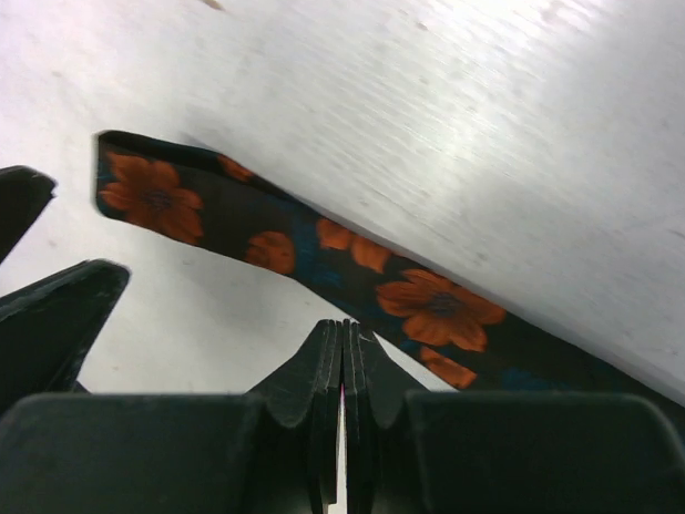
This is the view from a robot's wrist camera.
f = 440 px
Question: Along the viewing direction, how far away is the point at (x=254, y=224) (mm)? Roughly is fine. Digits only.
Answer: 180

Question: So how far away from us is the point at (x=515, y=376) in this picture (mm)? Roughly is fine. Digits only.
Answer: 158

Question: If I'm looking through this camera, how far away is the point at (x=125, y=255) (mm)? Roughly is fine. Digits only.
Answer: 273

Question: Looking at this photo, what's the depth of the point at (x=103, y=58) (mm)? Roughly is fine. Digits only.
Answer: 216

Question: Which object lies further away from the lens, the point at (x=283, y=445) or the point at (x=665, y=402)?
Answer: point at (x=665, y=402)

